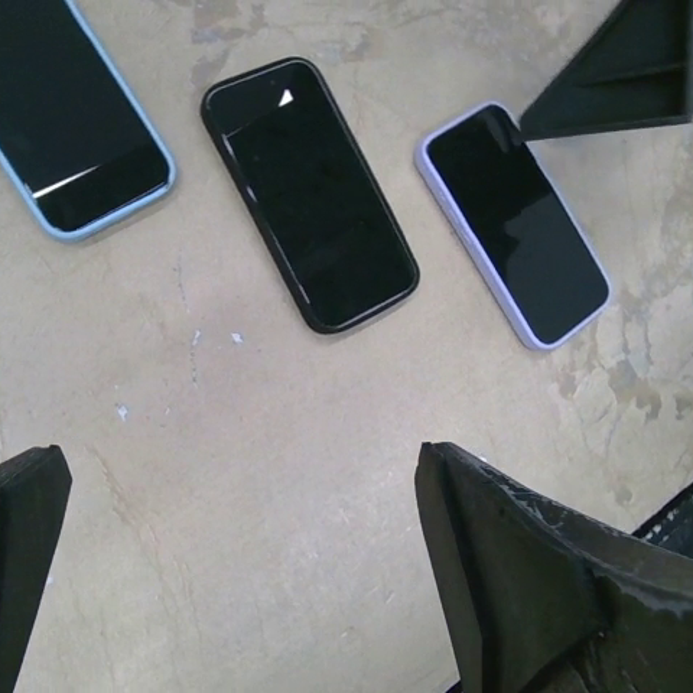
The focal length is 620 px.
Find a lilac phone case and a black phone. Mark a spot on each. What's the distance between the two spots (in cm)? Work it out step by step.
Lilac phone case: pixel (514, 224), depth ≈ 38.2 cm
Black phone: pixel (309, 172), depth ≈ 34.6 cm
Gap in the image plane ≈ 13.0 cm
Depth gap = 38.2 − 34.6 = 3.6 cm
Total distance = √(gap in the image plane² + depth gap²) = √(13.0² + 3.6²) = 13.5 cm
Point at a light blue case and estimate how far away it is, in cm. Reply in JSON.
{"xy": [38, 110], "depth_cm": 30.5}
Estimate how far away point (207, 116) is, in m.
0.335
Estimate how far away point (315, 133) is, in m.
0.349
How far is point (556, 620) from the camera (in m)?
0.081
